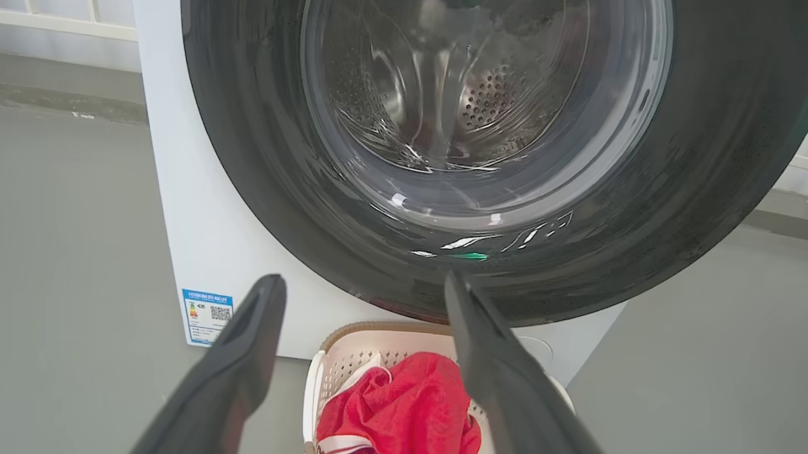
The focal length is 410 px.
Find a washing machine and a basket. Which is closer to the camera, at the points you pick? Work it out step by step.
Washing machine: at (500, 98), depth: about 42.9 cm
Basket: at (358, 340), depth: about 54.7 cm
Comparison: 42.9 < 54.7
Answer: washing machine
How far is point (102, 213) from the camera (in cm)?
78.8
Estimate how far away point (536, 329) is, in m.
0.538
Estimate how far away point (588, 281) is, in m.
0.450
